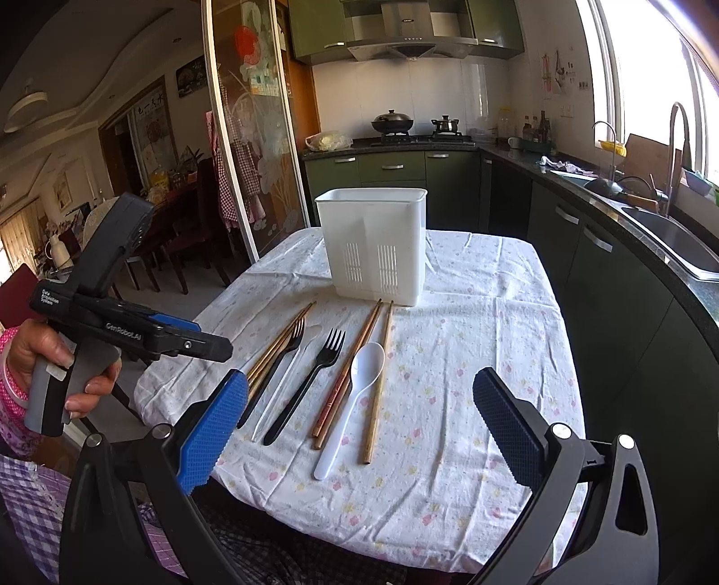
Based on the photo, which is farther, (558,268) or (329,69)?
(329,69)

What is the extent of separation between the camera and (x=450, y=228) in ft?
6.69

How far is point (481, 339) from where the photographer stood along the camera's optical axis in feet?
1.08

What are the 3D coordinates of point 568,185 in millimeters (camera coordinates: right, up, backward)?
(702, 371, -664)

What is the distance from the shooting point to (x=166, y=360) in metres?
0.36

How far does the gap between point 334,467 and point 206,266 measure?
2578 millimetres

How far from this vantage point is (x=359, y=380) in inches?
11.83

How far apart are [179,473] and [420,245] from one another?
1.111ft

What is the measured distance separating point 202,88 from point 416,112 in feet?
7.23

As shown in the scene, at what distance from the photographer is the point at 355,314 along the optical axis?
15.72 inches

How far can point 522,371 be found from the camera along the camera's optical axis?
0.27 metres

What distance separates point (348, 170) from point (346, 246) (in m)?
1.70

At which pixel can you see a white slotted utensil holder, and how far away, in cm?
(375, 243), 35.6 cm

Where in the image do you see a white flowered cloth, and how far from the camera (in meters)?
(472, 359), 0.304 meters

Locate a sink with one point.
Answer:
(664, 233)

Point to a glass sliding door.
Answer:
(251,157)

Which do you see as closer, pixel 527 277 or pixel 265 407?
pixel 265 407

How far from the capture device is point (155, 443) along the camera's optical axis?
60mm

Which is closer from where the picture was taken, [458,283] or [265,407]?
[265,407]

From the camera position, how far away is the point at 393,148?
1705 millimetres

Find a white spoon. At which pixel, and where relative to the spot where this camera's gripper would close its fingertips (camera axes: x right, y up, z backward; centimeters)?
(355, 396), offset (-0.2, -7.0, -15.6)

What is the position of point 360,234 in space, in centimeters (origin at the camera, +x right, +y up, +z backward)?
(0.5, 8.2, -35.7)
